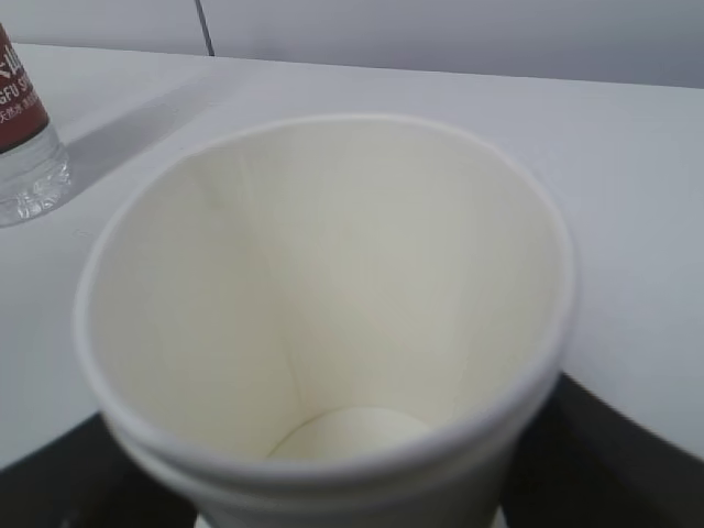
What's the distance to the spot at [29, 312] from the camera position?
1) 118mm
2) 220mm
2
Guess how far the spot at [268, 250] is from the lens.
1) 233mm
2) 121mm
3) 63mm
2
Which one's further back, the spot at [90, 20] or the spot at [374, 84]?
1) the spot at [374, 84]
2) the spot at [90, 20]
2
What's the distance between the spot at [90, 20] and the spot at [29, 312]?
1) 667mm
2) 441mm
2
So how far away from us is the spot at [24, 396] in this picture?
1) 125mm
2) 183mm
2
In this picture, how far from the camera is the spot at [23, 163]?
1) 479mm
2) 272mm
2
